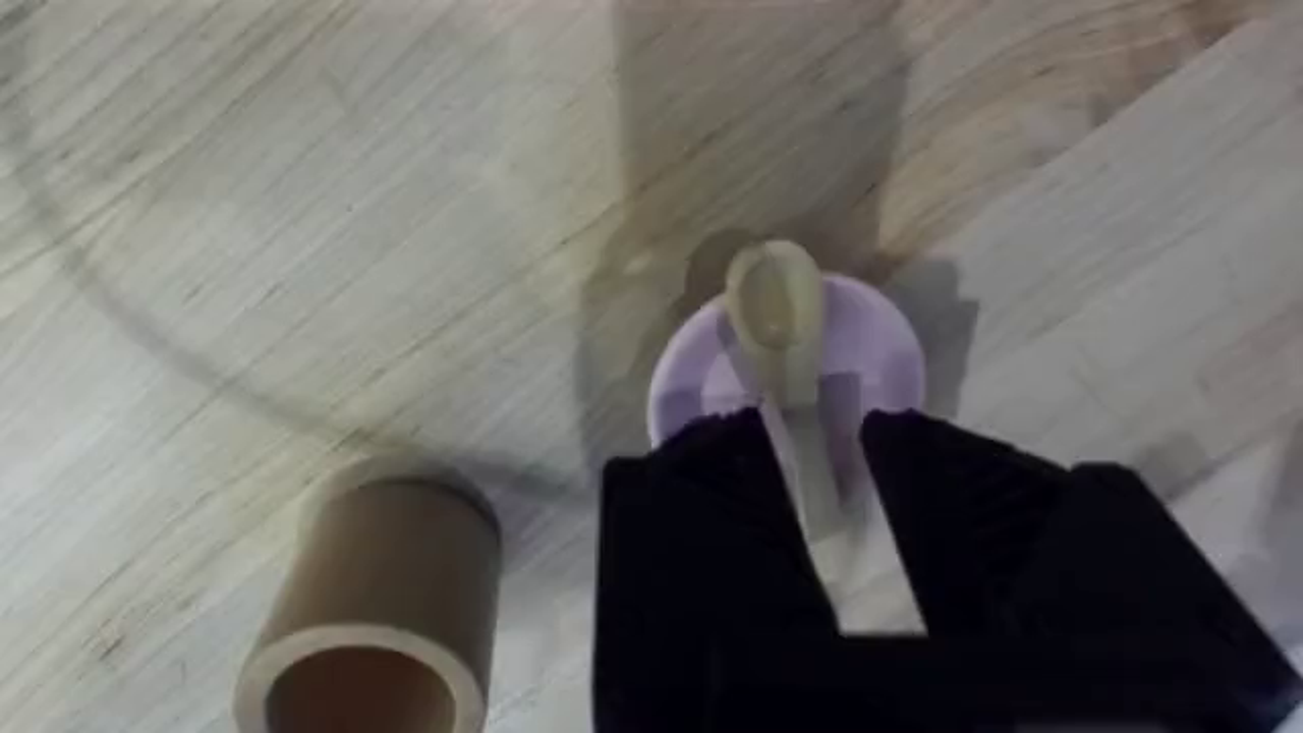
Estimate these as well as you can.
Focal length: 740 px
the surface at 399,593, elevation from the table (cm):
4.6
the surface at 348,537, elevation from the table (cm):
2.5
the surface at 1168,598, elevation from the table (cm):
11.6
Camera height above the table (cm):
18.9
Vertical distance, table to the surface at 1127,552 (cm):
10.6
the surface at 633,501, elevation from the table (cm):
8.5
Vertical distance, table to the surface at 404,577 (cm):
4.0
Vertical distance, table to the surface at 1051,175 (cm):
0.0
